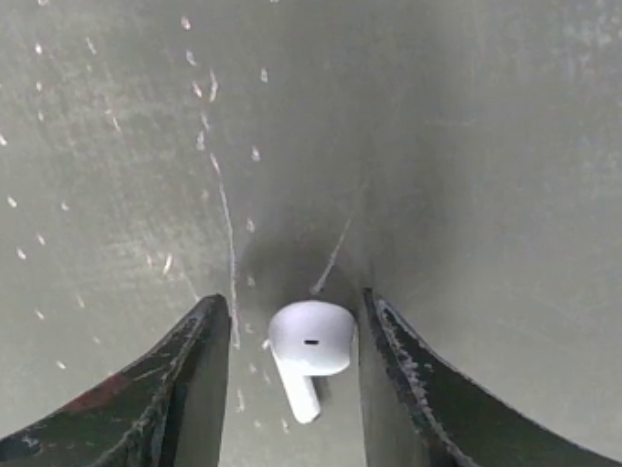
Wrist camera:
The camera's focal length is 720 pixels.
* **sensor-to-spot at <233, 76> distance:** 14 centimeters
* **the spot at <610, 383> z distance from camera:** 15 centimeters
* **the spot at <588, 110> observed depth:** 13 centimeters
